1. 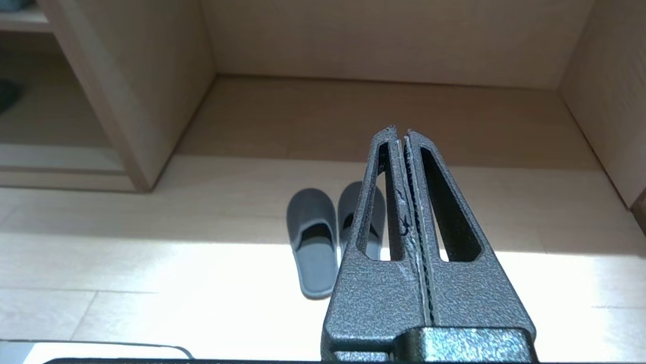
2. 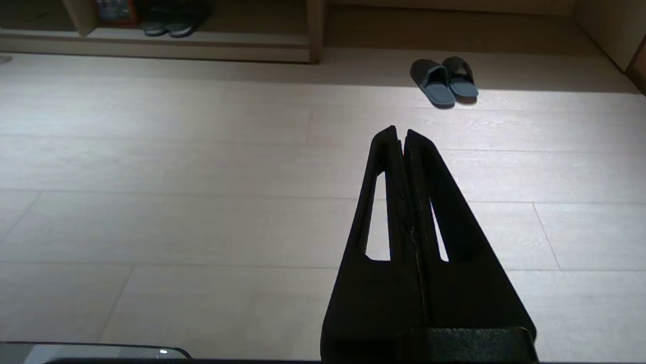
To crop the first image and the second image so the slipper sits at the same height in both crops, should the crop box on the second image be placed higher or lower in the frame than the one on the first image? Higher.
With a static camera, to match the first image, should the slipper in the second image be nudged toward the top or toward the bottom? Toward the bottom.
